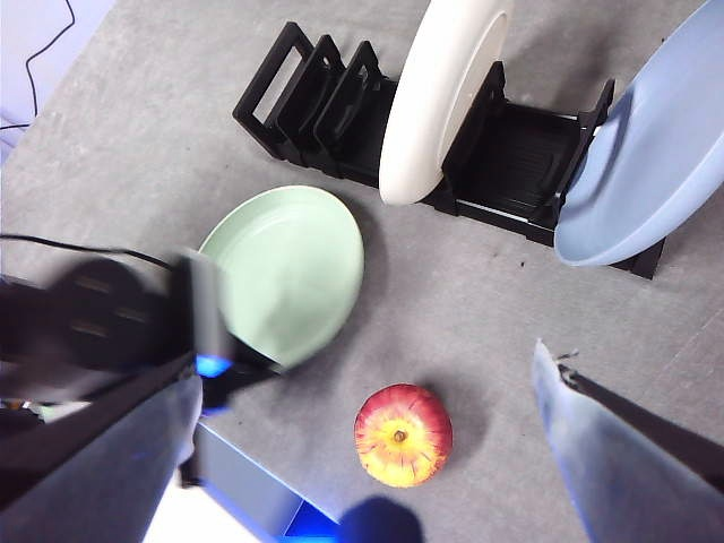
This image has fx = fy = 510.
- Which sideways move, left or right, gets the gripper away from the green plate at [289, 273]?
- Right.
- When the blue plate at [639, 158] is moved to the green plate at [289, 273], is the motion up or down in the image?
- Down.
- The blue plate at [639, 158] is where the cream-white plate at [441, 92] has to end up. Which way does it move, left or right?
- Right.
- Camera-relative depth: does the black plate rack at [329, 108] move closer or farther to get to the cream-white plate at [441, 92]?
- Closer.
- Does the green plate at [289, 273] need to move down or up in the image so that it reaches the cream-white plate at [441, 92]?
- Up.
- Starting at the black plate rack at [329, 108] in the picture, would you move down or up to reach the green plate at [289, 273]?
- Down.
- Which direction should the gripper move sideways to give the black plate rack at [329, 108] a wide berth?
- Right.
